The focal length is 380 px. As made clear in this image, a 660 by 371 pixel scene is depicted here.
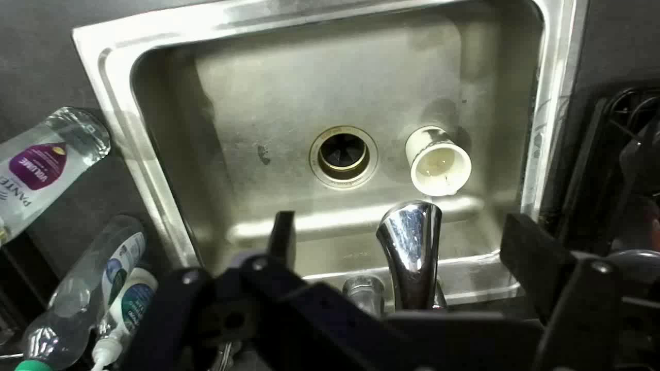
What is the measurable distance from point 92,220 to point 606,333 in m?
0.595

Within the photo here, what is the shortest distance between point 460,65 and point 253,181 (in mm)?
375

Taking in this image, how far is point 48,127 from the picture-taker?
15.72 inches

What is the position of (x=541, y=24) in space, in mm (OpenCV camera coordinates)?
(227, -174, 408)

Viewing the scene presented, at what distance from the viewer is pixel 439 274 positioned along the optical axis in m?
0.588

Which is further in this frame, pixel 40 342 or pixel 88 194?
pixel 88 194

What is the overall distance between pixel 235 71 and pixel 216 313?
50.3 cm

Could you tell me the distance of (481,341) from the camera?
8.6 centimetres

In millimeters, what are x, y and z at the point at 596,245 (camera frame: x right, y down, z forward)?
(321, 71, 456)

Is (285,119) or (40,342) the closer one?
(40,342)

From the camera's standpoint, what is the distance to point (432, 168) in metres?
0.601

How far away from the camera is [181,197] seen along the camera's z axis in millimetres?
525

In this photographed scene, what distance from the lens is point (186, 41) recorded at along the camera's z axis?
1.353 feet

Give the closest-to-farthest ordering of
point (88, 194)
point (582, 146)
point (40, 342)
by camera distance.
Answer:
1. point (40, 342)
2. point (582, 146)
3. point (88, 194)

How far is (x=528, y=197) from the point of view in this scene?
0.515 metres

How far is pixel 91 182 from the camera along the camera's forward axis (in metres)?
0.497

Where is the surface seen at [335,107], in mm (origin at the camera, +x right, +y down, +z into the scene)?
(8, -122, 589)

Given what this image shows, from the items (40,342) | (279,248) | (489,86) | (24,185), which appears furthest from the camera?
(489,86)

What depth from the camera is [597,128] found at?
428 mm

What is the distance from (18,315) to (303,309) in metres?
0.618

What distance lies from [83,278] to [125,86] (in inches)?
8.70

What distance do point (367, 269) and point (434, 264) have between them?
0.888 feet

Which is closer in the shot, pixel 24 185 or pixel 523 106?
pixel 24 185
